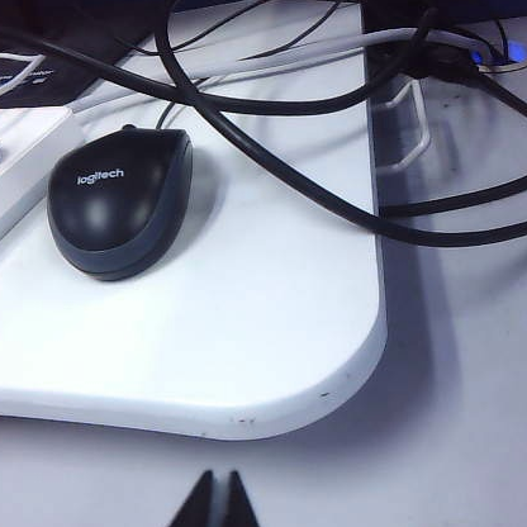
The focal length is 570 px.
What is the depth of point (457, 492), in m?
0.200
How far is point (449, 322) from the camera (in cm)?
26.0
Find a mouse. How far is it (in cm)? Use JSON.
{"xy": [118, 193], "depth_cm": 23.6}
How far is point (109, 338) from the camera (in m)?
0.209
